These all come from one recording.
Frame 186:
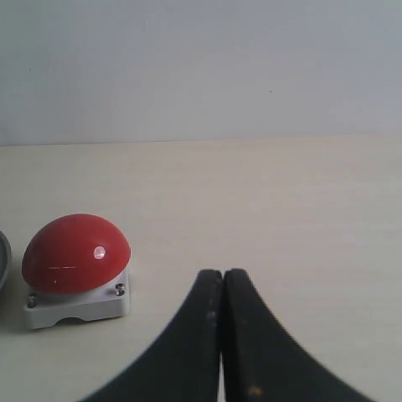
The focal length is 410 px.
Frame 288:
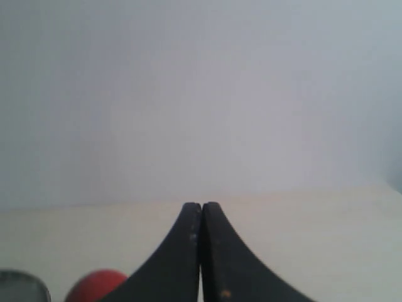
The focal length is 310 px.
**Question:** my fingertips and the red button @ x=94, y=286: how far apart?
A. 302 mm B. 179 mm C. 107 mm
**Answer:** A

